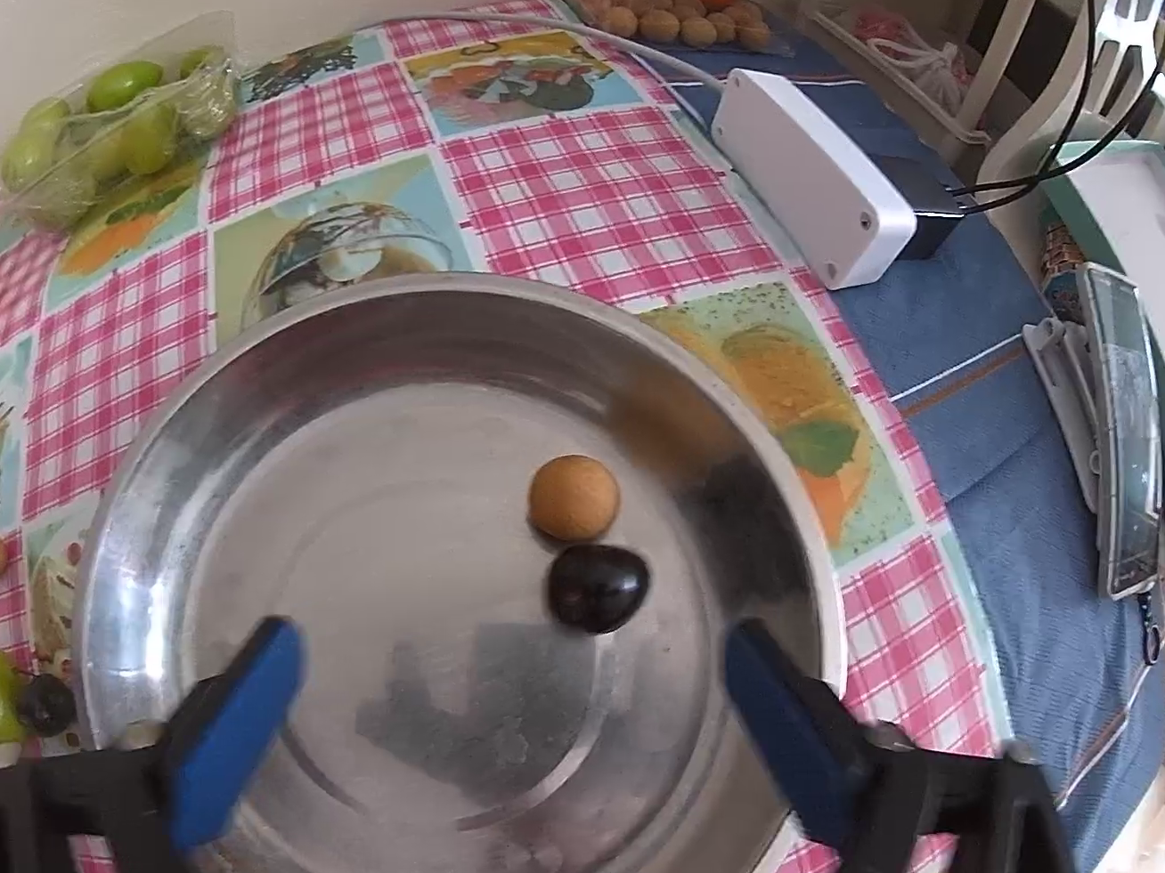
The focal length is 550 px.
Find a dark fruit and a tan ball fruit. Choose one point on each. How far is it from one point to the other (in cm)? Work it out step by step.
Dark fruit: at (598, 588), depth ≈ 14.9 cm
Tan ball fruit: at (574, 497), depth ≈ 15.6 cm
Gap in the image plane ≈ 2.6 cm
Depth gap = 15.6 - 14.9 = 0.7 cm
Straight-line distance = √(gap in the image plane² + depth gap²) = √(2.6² + 0.7²) = 2.7 cm
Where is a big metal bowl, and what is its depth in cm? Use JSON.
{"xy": [159, 480], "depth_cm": 16.1}
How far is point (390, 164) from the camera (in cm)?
23.7
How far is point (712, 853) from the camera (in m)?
0.120
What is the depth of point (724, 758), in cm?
13.9
